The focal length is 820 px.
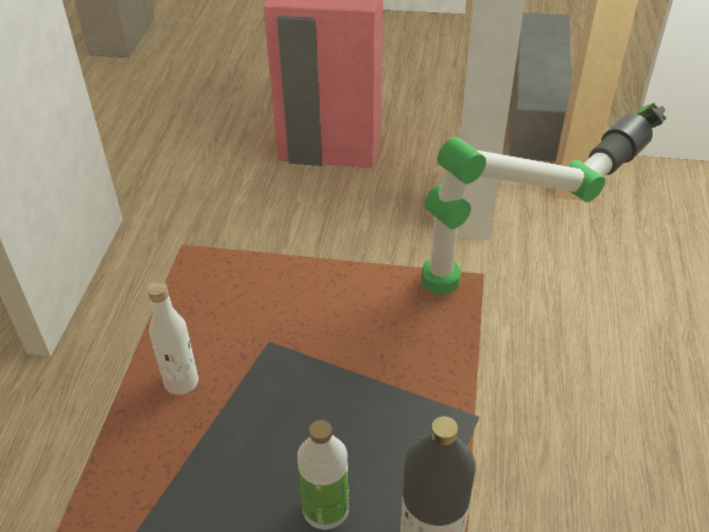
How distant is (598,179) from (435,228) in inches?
12.68

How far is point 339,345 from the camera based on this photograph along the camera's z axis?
147.4 centimetres

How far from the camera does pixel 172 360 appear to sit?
4.369 feet

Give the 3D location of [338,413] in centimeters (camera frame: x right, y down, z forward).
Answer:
(-2.6, 24.7, 136.3)

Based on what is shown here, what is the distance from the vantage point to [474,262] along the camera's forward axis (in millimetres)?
2793

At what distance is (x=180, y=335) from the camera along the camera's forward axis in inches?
51.52

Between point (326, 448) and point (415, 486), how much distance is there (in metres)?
0.149

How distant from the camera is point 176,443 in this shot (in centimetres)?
132.4

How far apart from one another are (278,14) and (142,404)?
177.0 cm

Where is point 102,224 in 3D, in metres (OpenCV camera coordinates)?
(-0.861, -0.142, 2.794)

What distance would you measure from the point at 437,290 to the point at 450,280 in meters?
0.030

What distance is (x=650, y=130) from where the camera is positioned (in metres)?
1.639

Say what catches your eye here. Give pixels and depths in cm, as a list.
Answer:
- bottle [170, 343]: 130.4 cm

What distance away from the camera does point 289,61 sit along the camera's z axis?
2888 millimetres

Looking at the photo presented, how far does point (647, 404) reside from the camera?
2.365m
